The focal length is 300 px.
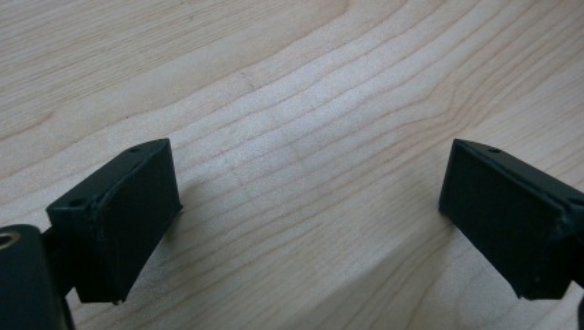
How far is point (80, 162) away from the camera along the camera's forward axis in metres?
0.106

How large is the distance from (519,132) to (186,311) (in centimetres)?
13.6

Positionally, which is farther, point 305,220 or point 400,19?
point 400,19

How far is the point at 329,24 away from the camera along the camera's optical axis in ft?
0.442

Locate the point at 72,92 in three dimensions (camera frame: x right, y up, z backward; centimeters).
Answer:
(-8.7, 2.9, -11.7)

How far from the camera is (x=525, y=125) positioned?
11.7cm

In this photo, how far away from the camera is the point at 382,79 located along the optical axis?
0.124m

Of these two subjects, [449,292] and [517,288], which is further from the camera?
[449,292]

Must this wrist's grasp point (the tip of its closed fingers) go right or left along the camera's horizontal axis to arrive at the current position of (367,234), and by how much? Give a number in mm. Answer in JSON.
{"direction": "right", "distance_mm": 20}

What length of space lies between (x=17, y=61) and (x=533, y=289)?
18.8 cm

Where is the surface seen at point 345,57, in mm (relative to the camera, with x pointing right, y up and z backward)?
(23, 46, -128)

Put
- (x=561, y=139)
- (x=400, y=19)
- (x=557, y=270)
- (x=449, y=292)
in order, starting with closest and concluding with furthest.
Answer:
(x=557, y=270), (x=449, y=292), (x=561, y=139), (x=400, y=19)

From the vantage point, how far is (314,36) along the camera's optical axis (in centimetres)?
13.2

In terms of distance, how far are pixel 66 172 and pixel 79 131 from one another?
0.016 meters

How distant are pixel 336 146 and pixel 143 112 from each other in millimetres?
75

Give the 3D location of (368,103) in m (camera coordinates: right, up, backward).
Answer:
(0.030, 0.025, -0.119)

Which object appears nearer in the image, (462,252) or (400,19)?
(462,252)

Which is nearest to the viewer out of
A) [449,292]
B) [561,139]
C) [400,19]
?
[449,292]

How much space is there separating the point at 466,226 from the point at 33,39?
17.9 cm

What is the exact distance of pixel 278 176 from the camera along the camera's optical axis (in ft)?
0.349

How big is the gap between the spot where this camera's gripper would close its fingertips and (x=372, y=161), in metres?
0.025

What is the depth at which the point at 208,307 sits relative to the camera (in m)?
0.090

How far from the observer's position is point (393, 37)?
0.436 ft

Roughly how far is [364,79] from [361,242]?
67mm

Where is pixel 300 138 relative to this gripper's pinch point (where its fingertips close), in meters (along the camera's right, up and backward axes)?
(-0.001, 0.005, -0.005)

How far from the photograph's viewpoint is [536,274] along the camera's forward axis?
0.063 meters

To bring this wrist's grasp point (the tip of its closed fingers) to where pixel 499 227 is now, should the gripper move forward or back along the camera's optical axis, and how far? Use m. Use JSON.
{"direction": "back", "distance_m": 0.035}
